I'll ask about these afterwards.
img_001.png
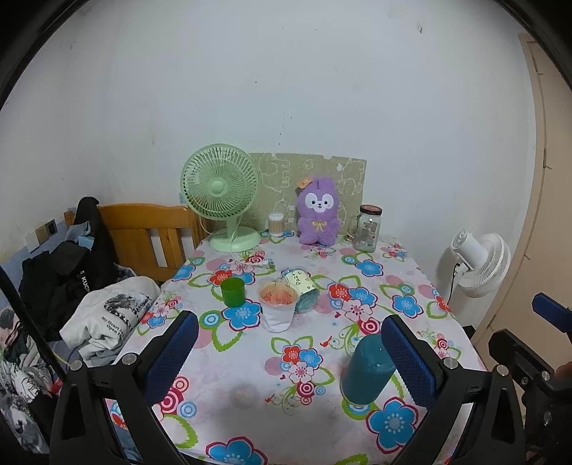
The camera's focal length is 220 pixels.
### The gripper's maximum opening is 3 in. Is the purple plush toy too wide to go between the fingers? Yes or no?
yes

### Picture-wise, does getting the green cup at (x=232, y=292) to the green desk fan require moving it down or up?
up

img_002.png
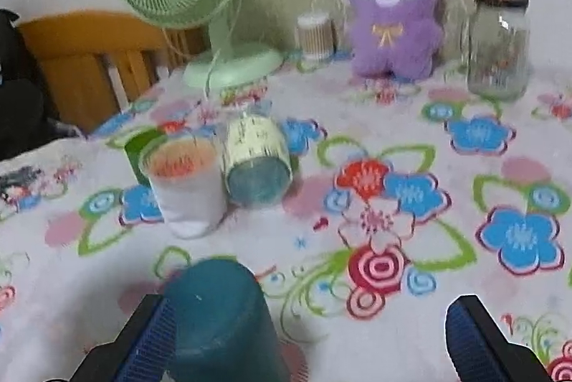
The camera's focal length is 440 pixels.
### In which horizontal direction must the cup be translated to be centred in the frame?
right

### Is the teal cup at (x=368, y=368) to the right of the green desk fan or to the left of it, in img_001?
right

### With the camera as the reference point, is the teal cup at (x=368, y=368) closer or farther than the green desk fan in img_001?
closer

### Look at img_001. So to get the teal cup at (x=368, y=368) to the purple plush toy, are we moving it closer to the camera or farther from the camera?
farther

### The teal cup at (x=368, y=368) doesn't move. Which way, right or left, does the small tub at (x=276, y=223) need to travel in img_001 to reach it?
right

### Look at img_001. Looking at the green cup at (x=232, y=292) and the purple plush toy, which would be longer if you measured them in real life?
the purple plush toy

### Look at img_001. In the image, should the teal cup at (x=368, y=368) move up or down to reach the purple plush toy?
up

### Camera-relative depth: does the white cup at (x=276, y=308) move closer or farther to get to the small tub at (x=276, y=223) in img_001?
farther

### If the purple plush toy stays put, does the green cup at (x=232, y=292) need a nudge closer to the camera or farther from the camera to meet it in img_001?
farther

